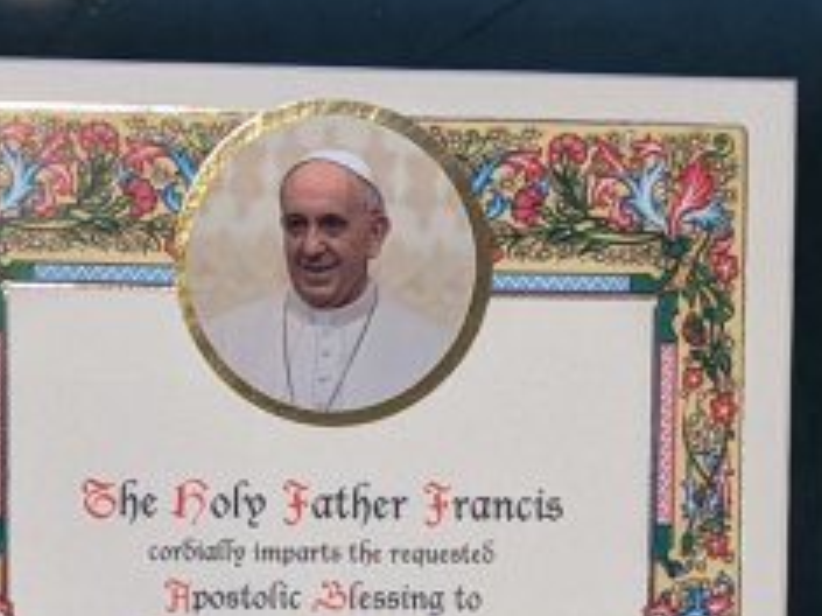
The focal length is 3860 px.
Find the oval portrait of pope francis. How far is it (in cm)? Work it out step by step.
Location: (334, 264)
Endpoints: (299, 106), (369, 421)
Size in pixels = √((369 − 299)² + (421 − 106)²) = 323 px
True size ≈ 8.4 cm
Depth = focal length × true size / size in pixels = 3860 × 8.4 / 323 = 100.4 cm
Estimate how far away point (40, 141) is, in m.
1.00
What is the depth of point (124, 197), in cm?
99.9
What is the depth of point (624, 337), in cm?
101.4
